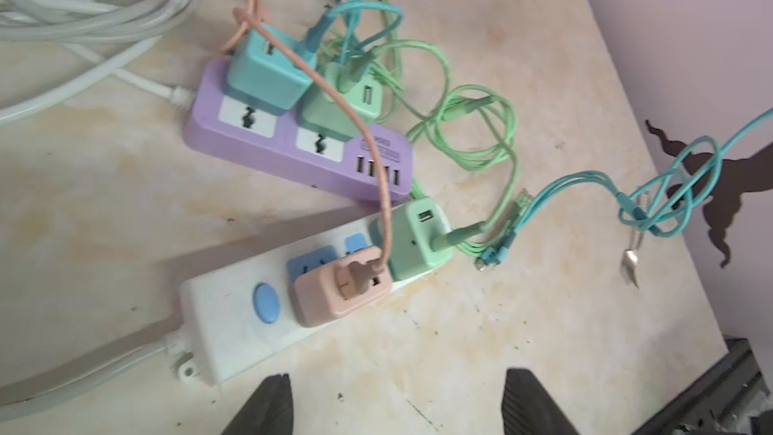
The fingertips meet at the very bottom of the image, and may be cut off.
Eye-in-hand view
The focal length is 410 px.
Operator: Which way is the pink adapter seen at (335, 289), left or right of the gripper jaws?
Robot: Left.
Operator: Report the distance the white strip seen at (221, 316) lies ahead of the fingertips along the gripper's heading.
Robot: 9.6 centimetres.
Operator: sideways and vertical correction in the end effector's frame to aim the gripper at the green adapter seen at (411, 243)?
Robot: 1.2 centimetres to the right / 6.5 centimetres down.
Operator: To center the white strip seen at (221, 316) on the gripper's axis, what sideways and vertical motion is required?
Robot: 8.8 centimetres to the left / 7.4 centimetres down.
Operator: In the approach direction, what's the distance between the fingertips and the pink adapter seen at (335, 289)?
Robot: 9.5 centimetres.
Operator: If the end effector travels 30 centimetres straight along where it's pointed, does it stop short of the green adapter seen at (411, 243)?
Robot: No.
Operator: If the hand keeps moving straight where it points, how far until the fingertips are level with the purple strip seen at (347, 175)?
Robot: 19.0 centimetres.
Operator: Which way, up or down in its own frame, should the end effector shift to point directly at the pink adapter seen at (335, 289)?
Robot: Down.
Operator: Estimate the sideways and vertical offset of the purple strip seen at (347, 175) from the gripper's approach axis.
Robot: 3.0 centimetres to the left / 4.8 centimetres down.
